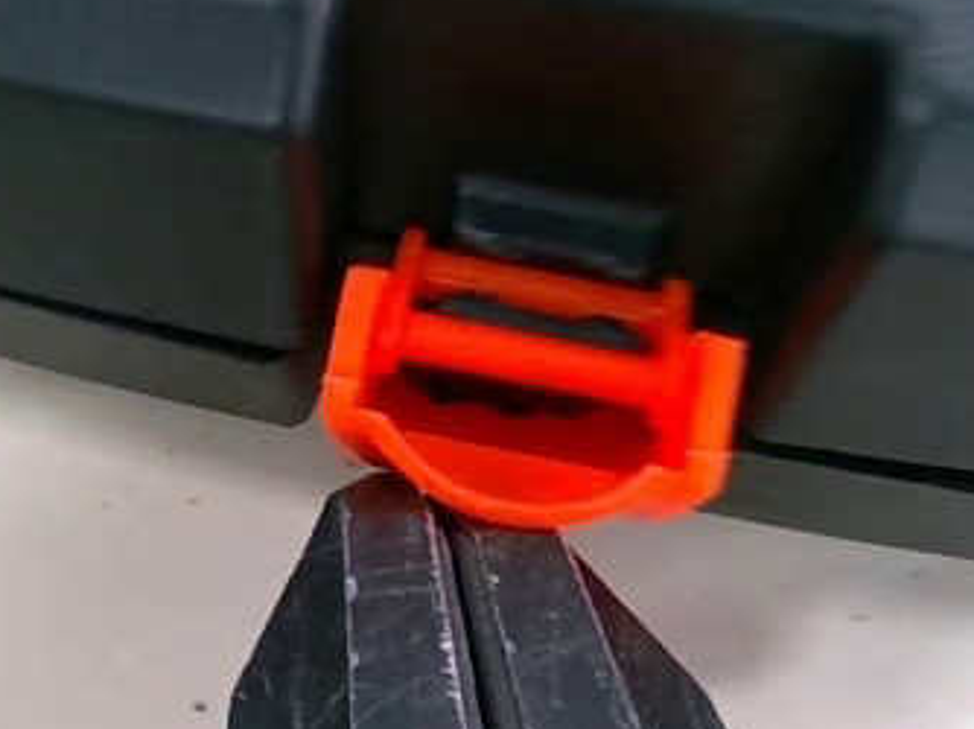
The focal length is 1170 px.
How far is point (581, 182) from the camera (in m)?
0.07
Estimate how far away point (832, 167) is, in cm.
6.9
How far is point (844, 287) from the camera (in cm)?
6.9
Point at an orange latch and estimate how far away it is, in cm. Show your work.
Location: (523, 430)
Edge pixels: (330, 353), (731, 430)
Apparent size = sqrt((731 - 330)^2 + (430 - 353)^2) = 408 px
Actual size ≈ 2.7 cm
Distance = focal length * actual size / apparent size = 1170 * 2.7 / 408 = 7.7 cm
